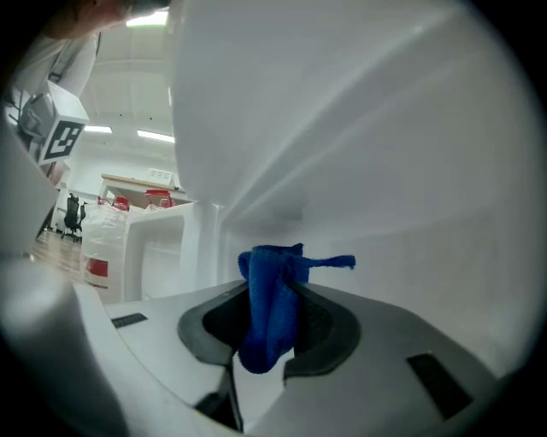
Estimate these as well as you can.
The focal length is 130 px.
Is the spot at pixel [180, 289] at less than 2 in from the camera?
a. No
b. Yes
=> a
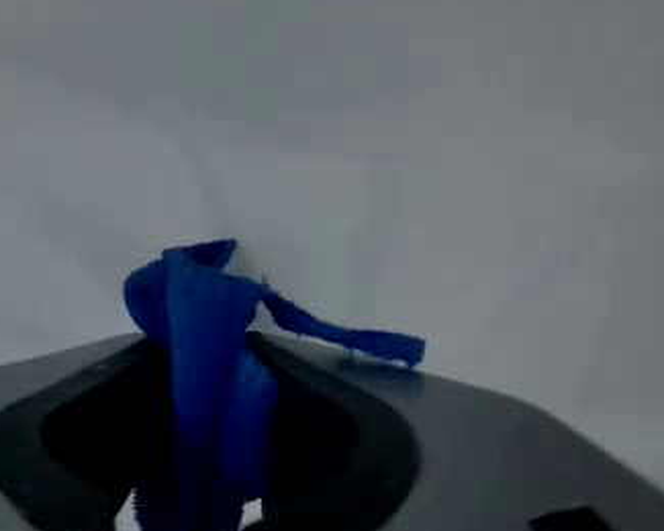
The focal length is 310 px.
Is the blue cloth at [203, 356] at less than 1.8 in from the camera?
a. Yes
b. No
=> b
